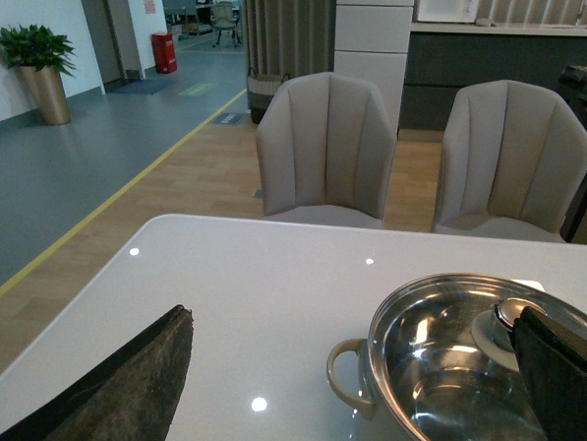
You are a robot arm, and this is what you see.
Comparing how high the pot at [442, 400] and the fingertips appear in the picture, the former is lower.
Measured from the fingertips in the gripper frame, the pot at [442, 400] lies 0.131 m to the right, 0.293 m down and 0.198 m forward.
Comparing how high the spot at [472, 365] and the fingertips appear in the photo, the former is lower.
